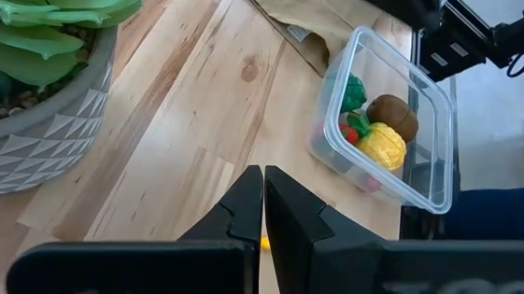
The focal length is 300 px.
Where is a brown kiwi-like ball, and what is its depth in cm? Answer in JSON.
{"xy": [389, 110], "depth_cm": 36.5}
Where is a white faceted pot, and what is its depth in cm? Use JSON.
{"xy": [2, 155], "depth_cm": 12.4}
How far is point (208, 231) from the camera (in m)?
0.061
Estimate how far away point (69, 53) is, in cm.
11.1
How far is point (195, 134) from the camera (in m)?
0.283
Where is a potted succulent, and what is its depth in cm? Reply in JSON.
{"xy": [34, 10], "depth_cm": 9.6}
